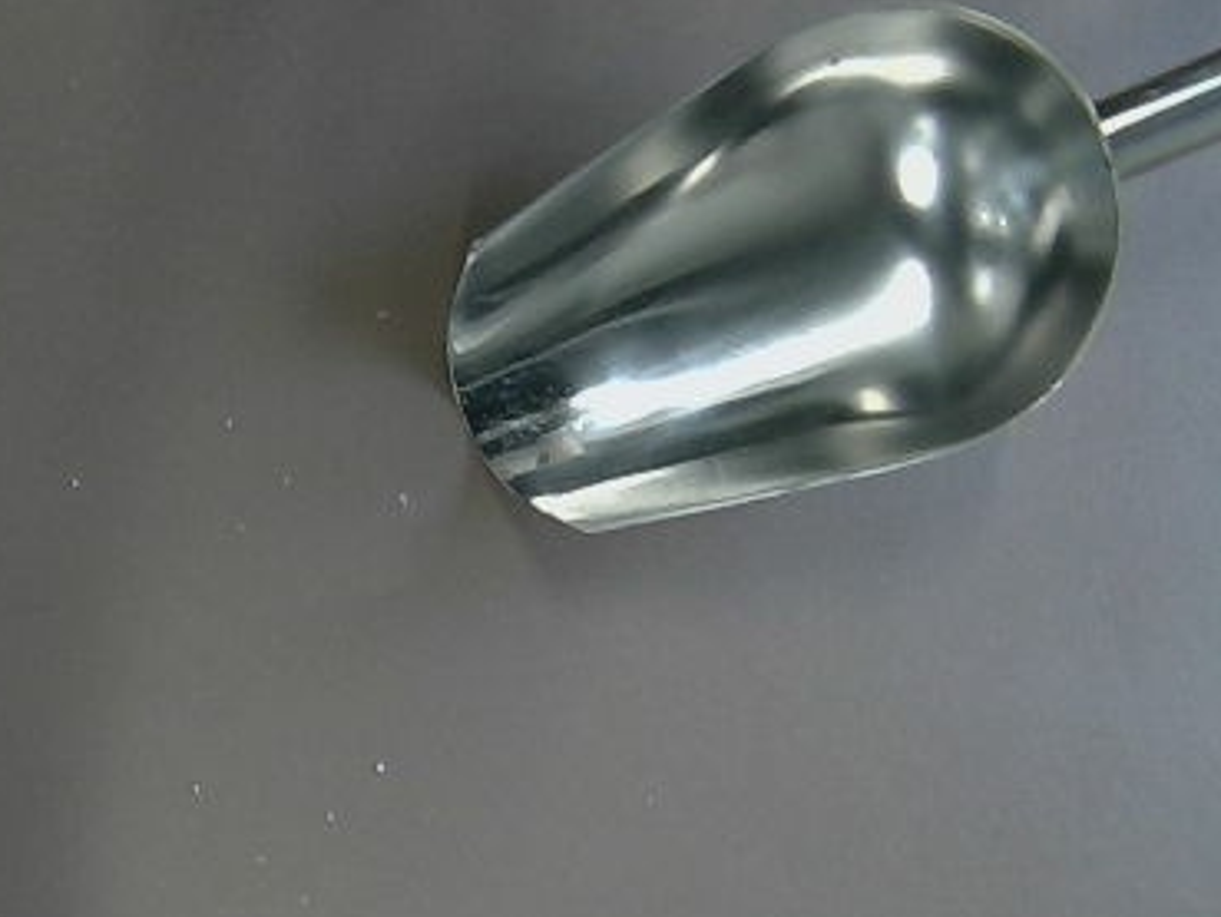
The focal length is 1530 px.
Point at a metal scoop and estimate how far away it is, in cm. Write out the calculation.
Position in the image: (832, 266)
Opposite edges: (869, 13), (1078, 347)
Size in the image = √((1078 − 869)² + (347 − 13)²) = 394 px
Real size ≈ 8.6 cm
Distance from the camera = focal length × real size ÷ size in the image = 1530 × 8.6 ÷ 394 = 33.4 cm
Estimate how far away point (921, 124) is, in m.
0.343
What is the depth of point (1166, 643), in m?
0.384
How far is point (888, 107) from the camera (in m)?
0.342
